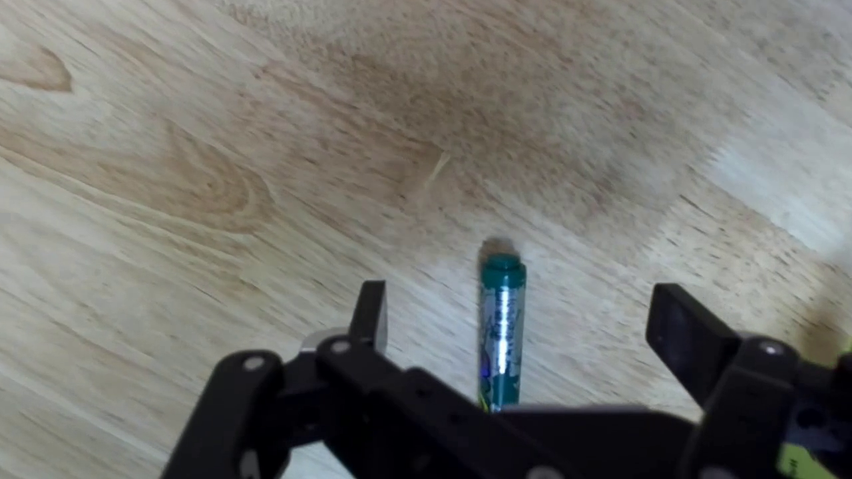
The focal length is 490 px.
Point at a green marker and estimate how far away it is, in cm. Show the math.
Position in the image: (502, 332)
Edge pixels: (478, 331), (523, 333)
Size in the image = √((523 − 478)² + (333 − 331)²) = 45 px
Actual size ≈ 2.0 cm
Distance from the camera = focal length × actual size ÷ size in the image = 490 × 2.0 ÷ 45 = 21.8 cm
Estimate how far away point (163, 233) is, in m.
0.217
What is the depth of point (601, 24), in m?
0.203
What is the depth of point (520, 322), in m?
0.212
